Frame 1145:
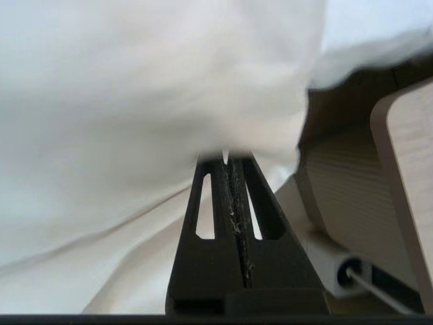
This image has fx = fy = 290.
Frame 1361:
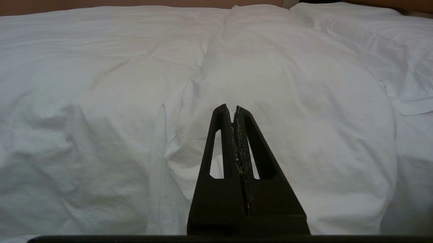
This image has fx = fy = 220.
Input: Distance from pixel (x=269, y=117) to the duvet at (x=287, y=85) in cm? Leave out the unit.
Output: 7.0
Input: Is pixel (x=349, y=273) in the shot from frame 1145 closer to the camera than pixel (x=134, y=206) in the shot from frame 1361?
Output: No
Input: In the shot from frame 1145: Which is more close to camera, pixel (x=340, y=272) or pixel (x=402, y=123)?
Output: pixel (x=402, y=123)
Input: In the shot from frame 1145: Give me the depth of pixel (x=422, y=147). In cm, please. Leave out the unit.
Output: 26.0
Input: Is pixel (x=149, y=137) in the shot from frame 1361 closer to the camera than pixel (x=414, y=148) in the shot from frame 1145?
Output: No
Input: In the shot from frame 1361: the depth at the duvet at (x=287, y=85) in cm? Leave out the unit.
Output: 36.2
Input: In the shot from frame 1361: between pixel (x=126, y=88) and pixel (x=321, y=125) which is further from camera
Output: pixel (x=126, y=88)
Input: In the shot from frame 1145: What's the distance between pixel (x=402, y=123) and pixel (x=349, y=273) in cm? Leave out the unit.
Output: 58.5
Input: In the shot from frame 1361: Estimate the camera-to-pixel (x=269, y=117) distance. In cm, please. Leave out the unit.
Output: 33.7
